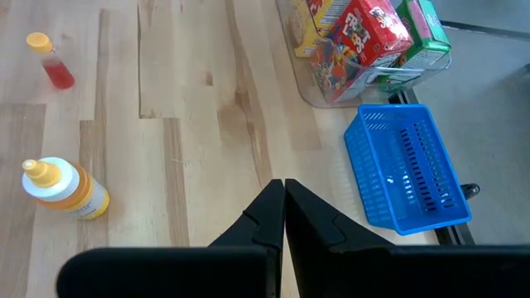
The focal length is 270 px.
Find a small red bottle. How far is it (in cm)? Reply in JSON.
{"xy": [39, 42], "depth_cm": 23.4}
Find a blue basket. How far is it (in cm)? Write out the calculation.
Position in the image: (415, 203)
Opposite edges: (357, 179), (447, 154)
Apparent size = √((447 − 357)² + (179 − 154)²) = 93 px
Real size ≈ 11.7 cm
Depth = focal length × real size / apparent size = 270 × 11.7 / 93 = 34.0 cm
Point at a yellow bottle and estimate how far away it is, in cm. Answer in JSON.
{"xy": [65, 189], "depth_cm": 17.7}
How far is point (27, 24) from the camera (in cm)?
30.2
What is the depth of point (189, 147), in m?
0.305
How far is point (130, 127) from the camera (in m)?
0.294
